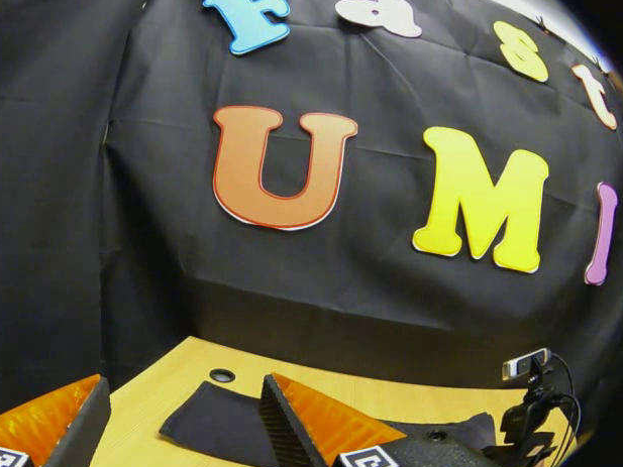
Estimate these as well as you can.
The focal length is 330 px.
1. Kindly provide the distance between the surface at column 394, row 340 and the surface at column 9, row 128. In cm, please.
96.5
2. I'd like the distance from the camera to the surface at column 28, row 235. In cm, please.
47.6
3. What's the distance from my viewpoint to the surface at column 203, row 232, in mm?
671
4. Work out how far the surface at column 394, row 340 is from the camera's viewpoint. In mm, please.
677
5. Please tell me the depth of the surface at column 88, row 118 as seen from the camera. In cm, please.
58.7
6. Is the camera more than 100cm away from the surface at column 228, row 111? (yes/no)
no
